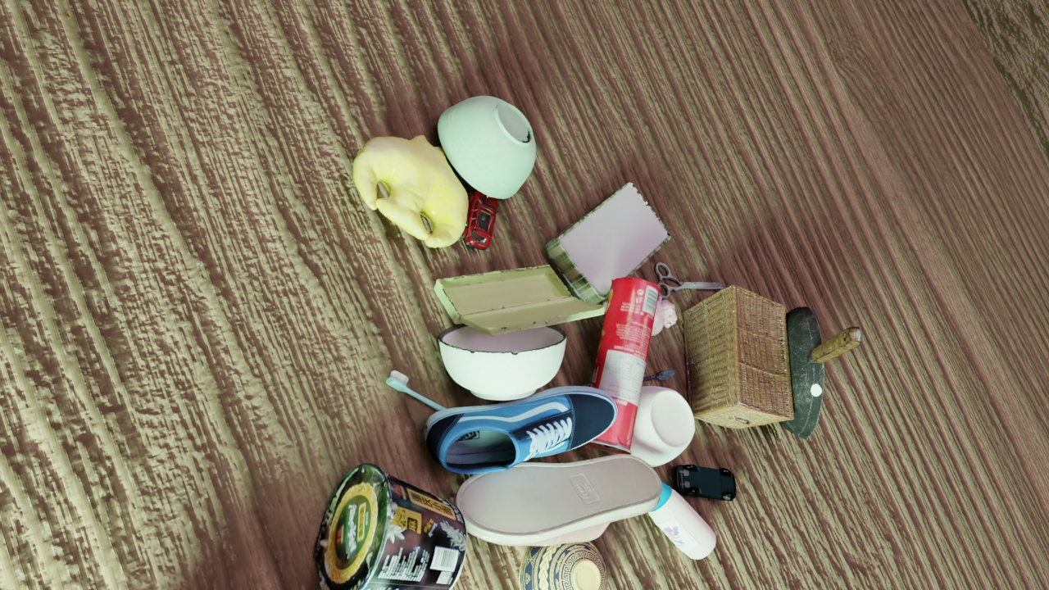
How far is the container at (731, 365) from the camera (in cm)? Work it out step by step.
Opposite edges: (736, 286), (736, 428)
Physical size across the view ≈ 21.4 cm
Size in pixels = 428 - 286 = 142 px
Focal length ≈ 750 px
Depth = focal length · physical size / size in pixels = 750 · 21.4 / 142 = 113.0 cm
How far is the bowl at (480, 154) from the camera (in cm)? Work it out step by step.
Opposite edges: (487, 95), (487, 197)
Physical size across the view ≈ 13.9 cm
Size in pixels = 197 - 95 = 102 px
Depth = focal length · physical size / size in pixels = 750 · 13.9 / 102 = 102.2 cm
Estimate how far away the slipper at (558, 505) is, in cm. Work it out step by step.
Opposite edges: (456, 505), (661, 487)
Physical size across the view ≈ 24.8 cm
Size in pixels = √((661 - 456)² + (505 - 487)²) = 206 px
Depth = focal length · physical size / size in pixels = 750 · 24.8 / 206 = 90.3 cm
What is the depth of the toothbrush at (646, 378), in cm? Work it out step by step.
Opposite edges: (588, 386), (676, 371)
Physical size across the view ≈ 12.7 cm
Size in pixels = √((676 - 588)² + (386 - 371)²) = 89 px
Depth = focal length · physical size / size in pixels = 750 · 12.7 / 89 = 107.0 cm
